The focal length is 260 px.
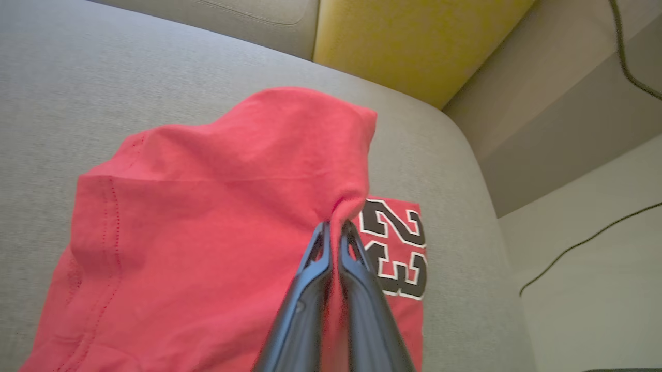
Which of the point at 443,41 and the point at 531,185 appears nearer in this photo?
the point at 443,41

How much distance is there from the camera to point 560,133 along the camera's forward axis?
0.392m

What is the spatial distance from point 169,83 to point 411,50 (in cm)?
38.3

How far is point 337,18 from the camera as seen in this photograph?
1.494 feet

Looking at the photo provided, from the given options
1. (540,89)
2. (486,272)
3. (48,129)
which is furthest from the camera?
(540,89)

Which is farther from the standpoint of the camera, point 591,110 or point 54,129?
point 591,110

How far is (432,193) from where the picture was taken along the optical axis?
1.198 feet

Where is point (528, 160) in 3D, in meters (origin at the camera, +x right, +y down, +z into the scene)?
(0.353, -0.085, 0.450)

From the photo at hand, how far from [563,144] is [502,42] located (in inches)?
8.63

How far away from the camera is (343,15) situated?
438mm

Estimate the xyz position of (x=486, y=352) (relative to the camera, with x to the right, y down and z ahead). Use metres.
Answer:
(0.165, 0.155, 0.267)

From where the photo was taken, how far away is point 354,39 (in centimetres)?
43.7

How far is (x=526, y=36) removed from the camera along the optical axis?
41.5 cm

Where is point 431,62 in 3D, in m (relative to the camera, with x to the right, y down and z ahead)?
(0.179, -0.261, 0.451)

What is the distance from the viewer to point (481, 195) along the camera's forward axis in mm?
409

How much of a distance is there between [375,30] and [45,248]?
19.63 inches

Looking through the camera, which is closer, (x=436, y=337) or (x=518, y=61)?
(x=436, y=337)

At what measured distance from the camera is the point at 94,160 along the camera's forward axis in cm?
23.9

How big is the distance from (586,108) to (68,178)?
633 millimetres

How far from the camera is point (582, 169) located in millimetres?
469

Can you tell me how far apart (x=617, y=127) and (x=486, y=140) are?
18.7 centimetres

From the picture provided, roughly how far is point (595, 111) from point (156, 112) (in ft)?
1.943

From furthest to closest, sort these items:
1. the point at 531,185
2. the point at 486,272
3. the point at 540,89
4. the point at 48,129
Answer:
1. the point at 531,185
2. the point at 540,89
3. the point at 486,272
4. the point at 48,129
